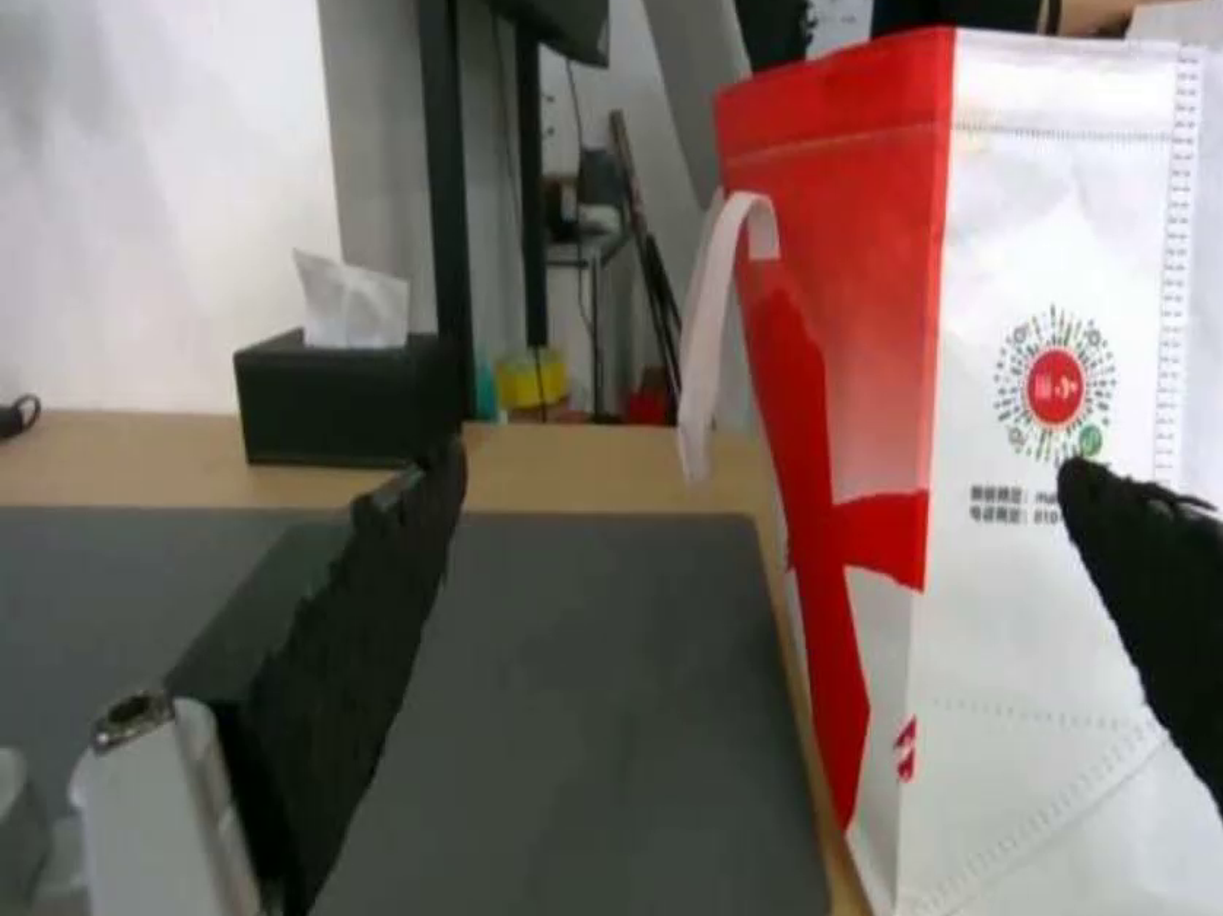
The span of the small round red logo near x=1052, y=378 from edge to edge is 2.1cm.
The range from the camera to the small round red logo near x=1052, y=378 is 26.6cm.
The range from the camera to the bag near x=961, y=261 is 26.4cm.
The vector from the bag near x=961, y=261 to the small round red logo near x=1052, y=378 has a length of 4.8cm.
